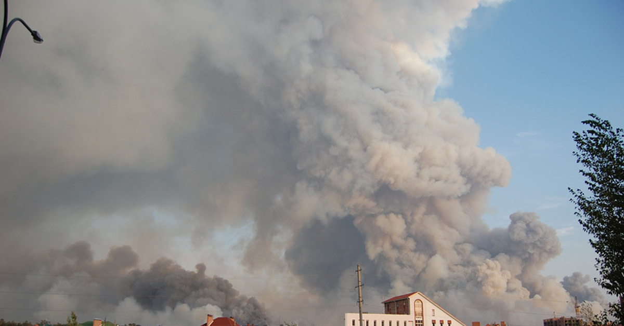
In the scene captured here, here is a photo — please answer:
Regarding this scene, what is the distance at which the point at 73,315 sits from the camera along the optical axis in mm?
70375

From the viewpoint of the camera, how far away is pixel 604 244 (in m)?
29.4

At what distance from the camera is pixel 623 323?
90.0 ft

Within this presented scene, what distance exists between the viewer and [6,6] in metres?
17.8

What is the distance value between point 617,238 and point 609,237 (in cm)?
53

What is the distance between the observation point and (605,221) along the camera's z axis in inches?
1148

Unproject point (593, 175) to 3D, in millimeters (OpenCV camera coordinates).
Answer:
(18300, 794, 29562)

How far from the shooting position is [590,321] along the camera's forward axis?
192ft

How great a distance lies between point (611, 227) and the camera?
28781 mm

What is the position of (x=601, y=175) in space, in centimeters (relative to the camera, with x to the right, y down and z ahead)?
(1858, 82, 2920)

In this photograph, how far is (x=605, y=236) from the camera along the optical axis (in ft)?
96.3

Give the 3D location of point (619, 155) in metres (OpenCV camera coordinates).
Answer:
(19.66, -0.45, 29.08)

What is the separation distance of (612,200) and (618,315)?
715 cm

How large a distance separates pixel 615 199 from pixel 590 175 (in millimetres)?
2222

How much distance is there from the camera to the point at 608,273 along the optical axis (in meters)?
29.2
